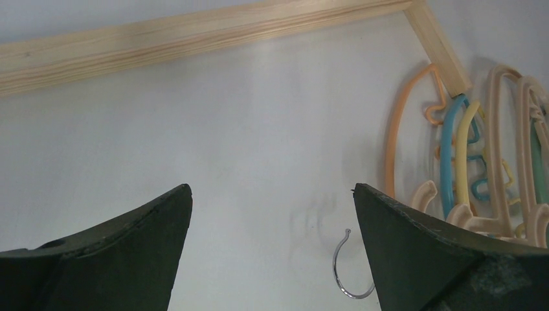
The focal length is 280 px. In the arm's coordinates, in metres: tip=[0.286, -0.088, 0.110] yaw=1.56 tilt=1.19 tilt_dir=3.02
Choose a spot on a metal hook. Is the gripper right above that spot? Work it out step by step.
Metal hook: pixel (366, 294)
Where the gripper would land: (242, 210)
Gap right in the picture ~ 0.116 m
Gap up in the picture ~ -0.074 m
Picture right, in the arm's axes = (cos(yaw), sin(yaw)) = (cos(1.56), sin(1.56)) = (0.011, 1.000)
Picture up, in the arm's axes = (-sin(yaw), cos(yaw)) = (-1.000, 0.011)
Move = gap right * picture right + gap up * picture up = 0.116 * (0.011, 1.000) + (-0.074) * (-1.000, 0.011) = (0.075, 0.115) m
New position = tip + move = (0.286, -0.088) + (0.075, 0.115) = (0.361, 0.027) m
Distance to move = sqrt(0.075**2 + 0.115**2) = 0.137 m
Lined up (within 0.02 m)? 0.137 >= 0.02, so no
